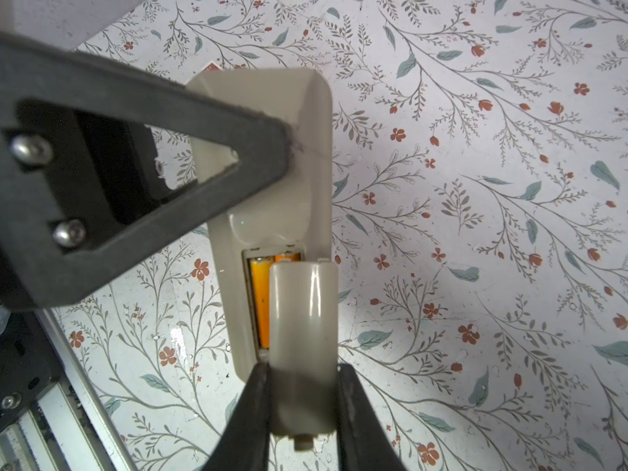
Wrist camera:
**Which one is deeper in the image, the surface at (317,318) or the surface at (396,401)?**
The surface at (396,401).

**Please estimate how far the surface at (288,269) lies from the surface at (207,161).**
4.3 centimetres.

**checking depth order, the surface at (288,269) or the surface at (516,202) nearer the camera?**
The surface at (288,269).

